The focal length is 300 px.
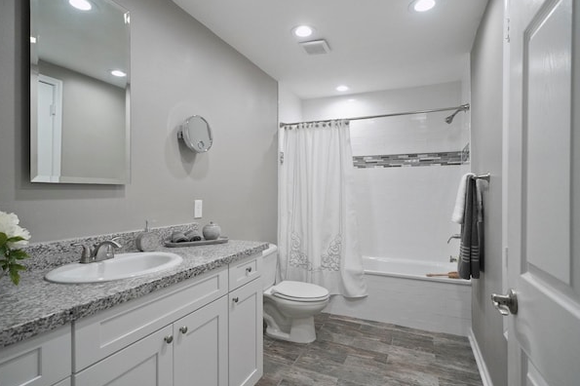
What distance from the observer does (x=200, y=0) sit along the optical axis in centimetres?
190

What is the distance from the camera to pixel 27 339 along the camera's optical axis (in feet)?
2.43

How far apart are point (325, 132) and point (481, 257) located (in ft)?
5.95

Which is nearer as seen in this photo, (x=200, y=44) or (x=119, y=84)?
(x=119, y=84)

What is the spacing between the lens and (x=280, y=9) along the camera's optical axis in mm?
1993

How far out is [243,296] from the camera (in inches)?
65.8

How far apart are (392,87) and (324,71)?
0.99 m

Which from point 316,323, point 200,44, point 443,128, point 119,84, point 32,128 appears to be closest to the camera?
point 32,128

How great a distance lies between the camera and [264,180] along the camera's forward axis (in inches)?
122

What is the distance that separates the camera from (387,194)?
3.73 meters

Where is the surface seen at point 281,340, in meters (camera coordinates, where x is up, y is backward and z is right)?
(-1.24, -2.56, -0.08)

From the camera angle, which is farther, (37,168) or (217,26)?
(217,26)

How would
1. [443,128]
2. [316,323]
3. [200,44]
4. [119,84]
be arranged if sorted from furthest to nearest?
[443,128] → [316,323] → [200,44] → [119,84]

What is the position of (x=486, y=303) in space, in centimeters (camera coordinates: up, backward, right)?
(-70, -195, 124)

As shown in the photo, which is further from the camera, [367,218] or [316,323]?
[367,218]

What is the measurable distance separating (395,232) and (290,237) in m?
1.34

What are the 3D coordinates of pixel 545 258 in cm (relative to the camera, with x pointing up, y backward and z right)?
(-14, -68, 56)

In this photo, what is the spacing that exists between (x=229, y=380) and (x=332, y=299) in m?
1.76

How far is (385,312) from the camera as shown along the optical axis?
116 inches

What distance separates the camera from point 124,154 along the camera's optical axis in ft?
5.22

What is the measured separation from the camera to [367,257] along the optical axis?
380 centimetres

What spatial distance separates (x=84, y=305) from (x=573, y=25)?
1.30 meters

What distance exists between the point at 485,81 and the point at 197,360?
90.9 inches
